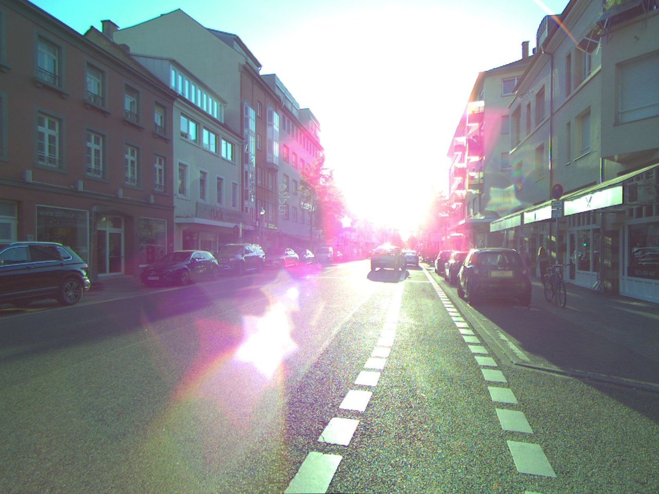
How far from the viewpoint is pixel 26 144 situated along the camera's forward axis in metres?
14.7

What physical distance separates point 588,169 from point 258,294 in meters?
12.3

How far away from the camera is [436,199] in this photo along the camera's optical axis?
1458 inches

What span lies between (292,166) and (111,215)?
29.6m

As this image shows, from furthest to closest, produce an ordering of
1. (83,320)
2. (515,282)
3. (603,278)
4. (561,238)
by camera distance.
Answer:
1. (561,238)
2. (603,278)
3. (515,282)
4. (83,320)

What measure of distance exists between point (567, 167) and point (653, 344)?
11836mm

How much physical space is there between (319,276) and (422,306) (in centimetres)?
820

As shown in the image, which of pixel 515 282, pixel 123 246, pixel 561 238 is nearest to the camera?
pixel 515 282

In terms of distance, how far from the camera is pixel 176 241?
24.2 m

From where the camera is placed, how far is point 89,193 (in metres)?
17.6

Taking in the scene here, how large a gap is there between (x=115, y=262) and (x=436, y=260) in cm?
1847

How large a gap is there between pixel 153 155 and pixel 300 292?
14576 millimetres

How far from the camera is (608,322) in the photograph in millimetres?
8268

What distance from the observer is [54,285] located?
34.4ft

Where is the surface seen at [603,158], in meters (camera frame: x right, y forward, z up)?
(9.06, 13.43, 2.82)

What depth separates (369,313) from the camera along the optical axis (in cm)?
903

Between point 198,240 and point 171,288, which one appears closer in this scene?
point 171,288

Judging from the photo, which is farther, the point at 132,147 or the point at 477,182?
the point at 477,182

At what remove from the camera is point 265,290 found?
41.5 feet

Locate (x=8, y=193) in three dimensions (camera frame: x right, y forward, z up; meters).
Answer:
(-11.11, 14.08, 1.79)

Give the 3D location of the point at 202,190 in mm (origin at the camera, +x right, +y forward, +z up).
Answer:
(-8601, 27537, 3679)

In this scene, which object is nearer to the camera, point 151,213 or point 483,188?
point 151,213

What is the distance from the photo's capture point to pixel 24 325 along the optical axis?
7.37m
